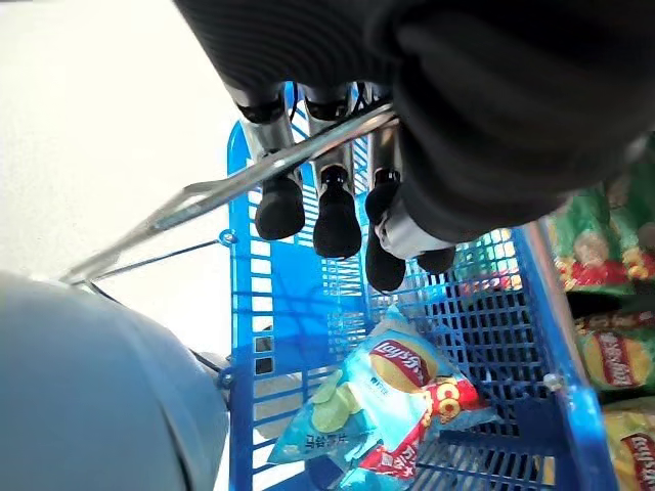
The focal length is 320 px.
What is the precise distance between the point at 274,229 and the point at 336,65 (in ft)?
0.216

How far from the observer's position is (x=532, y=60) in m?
0.043

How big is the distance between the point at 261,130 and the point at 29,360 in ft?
0.427

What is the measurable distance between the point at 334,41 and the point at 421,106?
0.071ft

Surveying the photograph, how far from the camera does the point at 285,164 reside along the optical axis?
0.097 metres

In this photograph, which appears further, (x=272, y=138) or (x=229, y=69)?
(x=272, y=138)

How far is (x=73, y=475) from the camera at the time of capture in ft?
0.403

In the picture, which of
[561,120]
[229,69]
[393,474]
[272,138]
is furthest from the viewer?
[393,474]

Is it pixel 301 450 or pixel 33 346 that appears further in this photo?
pixel 301 450

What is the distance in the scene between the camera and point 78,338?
14.7cm

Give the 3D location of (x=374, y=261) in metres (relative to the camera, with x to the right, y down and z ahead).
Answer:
(0.017, -0.001, 0.135)

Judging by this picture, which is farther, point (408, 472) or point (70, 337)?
point (408, 472)

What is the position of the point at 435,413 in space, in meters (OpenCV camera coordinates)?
(0.093, 0.138, 0.295)

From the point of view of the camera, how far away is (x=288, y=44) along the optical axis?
63 mm

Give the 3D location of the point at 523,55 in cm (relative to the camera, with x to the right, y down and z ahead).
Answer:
(2.5, -2.8, 4.3)

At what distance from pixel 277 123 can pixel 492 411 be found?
1.108 ft

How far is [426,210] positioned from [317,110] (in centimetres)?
6.6

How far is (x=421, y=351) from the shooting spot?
32.4 cm

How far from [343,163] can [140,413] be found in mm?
147

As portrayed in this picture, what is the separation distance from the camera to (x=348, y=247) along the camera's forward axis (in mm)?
127

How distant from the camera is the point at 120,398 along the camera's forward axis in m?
0.146

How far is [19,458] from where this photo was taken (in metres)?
0.114

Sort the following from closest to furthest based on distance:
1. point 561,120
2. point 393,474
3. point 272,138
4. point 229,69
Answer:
1. point 561,120
2. point 229,69
3. point 272,138
4. point 393,474
